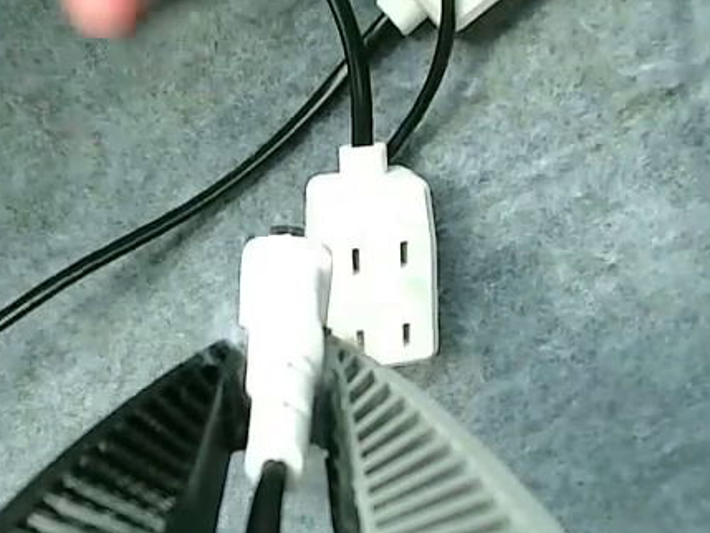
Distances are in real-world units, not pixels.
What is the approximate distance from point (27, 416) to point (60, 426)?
0.01 meters

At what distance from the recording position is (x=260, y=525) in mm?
101

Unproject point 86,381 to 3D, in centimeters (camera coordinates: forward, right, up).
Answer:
(21.5, -7.9, -3.4)

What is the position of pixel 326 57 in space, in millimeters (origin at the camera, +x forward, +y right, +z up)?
(195, -7, 55)

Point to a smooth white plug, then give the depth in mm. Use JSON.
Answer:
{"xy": [282, 325], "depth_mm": 126}

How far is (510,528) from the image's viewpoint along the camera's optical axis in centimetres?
8.6

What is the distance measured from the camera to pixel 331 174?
0.660 ft

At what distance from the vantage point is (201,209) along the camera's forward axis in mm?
201

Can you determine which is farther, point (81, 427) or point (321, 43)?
point (81, 427)

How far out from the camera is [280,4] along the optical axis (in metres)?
0.19

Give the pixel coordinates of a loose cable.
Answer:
[164,225]

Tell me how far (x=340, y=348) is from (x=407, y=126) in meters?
0.08

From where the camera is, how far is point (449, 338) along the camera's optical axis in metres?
0.21

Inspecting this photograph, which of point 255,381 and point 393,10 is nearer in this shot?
point 255,381

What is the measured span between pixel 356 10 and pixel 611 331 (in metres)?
0.11

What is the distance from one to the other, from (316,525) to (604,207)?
0.401ft

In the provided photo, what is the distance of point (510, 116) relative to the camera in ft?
0.65

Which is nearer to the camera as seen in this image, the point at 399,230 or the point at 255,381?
the point at 255,381

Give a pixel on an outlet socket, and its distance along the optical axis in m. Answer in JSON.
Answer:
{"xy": [378, 268], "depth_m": 0.187}

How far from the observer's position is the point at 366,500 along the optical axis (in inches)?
3.67
